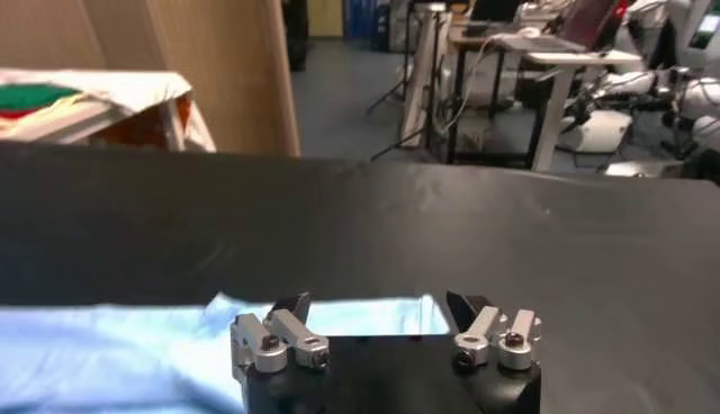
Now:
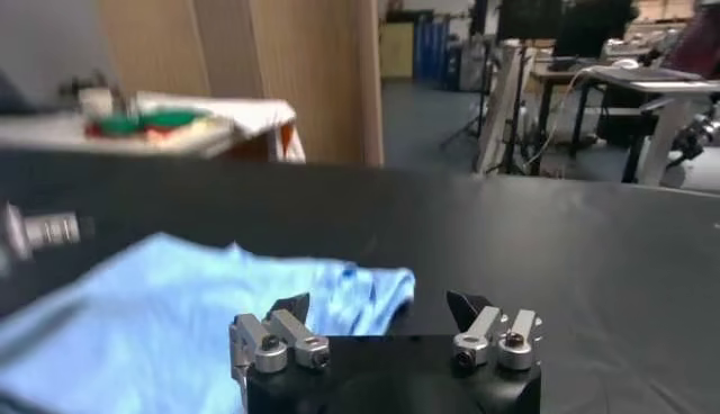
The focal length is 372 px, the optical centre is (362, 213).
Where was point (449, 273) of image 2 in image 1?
[284, 280]
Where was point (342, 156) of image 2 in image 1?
[259, 127]
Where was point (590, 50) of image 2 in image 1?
[505, 13]
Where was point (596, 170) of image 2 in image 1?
[512, 133]
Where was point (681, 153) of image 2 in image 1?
[573, 119]
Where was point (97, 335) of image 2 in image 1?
out of view
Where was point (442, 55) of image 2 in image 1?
[372, 13]
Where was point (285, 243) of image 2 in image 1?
[121, 254]
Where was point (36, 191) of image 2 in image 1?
out of view
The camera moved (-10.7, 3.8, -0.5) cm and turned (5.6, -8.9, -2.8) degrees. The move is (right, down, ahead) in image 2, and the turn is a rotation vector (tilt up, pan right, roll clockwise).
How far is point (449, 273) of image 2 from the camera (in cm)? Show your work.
Same point in image 1: (284, 280)
Lens distortion: small
Without the rotation = (284, 280) rotated by (-5.6, 8.9, 2.8) degrees = (338, 314)
Parallax in x = 338 − 449 = -111 px
Pixels from centre = 338 − 362 = -24 px
Depth = (focal length × move right − pixels from centre × move ahead) ÷ parallax = (372 × (-10.7) − (-24) × (-0.5)) ÷ (-111) = (-3980.4 − 12) ÷ (-111) = -3992.4 ÷ (-111) = 36.0 cm
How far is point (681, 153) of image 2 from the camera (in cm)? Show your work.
Same point in image 1: (573, 119)
Lens distortion: small
Without the rotation = (573, 119) rotated by (-5.6, 8.9, 2.8) degrees = (656, 162)
Parallax in x = 656 − 681 = -25 px
Pixels from centre = 656 − 362 = 294 px
Depth = (focal length × move right − pixels from centre × move ahead) ÷ parallax = (372 × (-10.7) − 294 × (-0.5)) ÷ (-25) = (-3980.4 − (-147)) ÷ (-25) = -3833.4 ÷ (-25) = 153.3 cm
